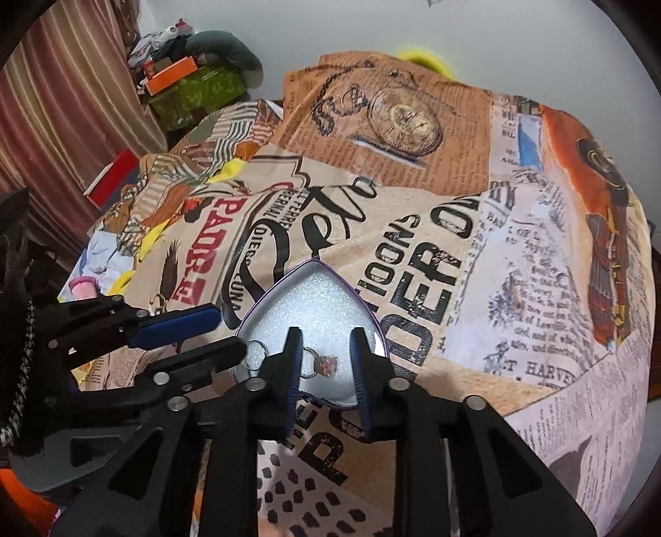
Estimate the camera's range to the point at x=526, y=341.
About 13.6 cm.
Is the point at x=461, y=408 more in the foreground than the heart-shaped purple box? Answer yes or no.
Yes.
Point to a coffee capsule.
I'd need a view that shows the coffee capsule, and this one doesn't.
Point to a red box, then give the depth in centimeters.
x=112, y=178, 72.9 cm
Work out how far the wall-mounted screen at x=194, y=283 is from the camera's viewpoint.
I can't find the wall-mounted screen in this picture.
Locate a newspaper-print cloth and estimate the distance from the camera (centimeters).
x=475, y=269, 17.9 cm
